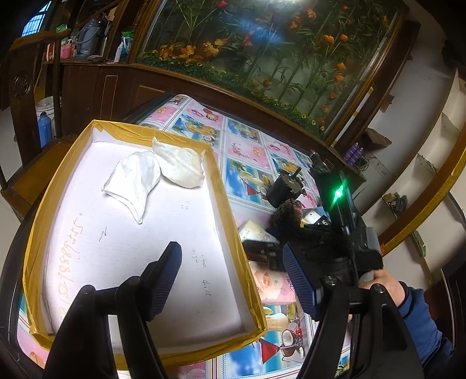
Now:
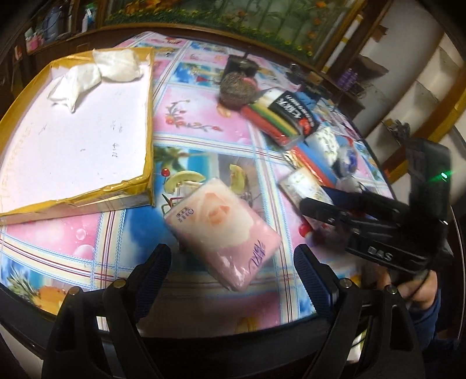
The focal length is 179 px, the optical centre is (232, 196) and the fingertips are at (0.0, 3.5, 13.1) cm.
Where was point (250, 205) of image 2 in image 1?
[298, 325]
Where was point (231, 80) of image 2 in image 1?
[287, 212]
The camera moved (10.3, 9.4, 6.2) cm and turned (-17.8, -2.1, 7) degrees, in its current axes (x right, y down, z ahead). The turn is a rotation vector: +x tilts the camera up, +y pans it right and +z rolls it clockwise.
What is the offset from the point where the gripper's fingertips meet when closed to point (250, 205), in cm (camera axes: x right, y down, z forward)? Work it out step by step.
In image 1: (298, 325)
Lens distortion: too large to triangulate
Depth by eye ≈ 17.2 cm
Right of the camera = (x - centre x) × depth / focal length = (250 - 232) × 17.2 / 179 = 1.7 cm
Down from the camera = (y - centre y) × depth / focal length = (205 - 196) × 17.2 / 179 = 0.9 cm
Offset = (right, down, depth) - fingertips = (1.7, 0.9, 17.2) - (0.0, 3.5, 13.1) = (1.7, -2.6, 4.1) cm
Is that point where the fingertips would close? no
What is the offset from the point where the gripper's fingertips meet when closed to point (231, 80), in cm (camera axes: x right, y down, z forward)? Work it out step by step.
In image 1: (287, 212)
Lens distortion: too large to triangulate
Depth by eye ≈ 21.7 cm
Right of the camera ≈ -0.2 cm
Down from the camera ≈ -16.4 cm
Offset = (right, down, depth) - fingertips = (-0.2, -16.4, 21.7) - (0.0, 3.5, 13.1) = (-0.2, -19.9, 8.6) cm
Is that point where the fingertips would close? no
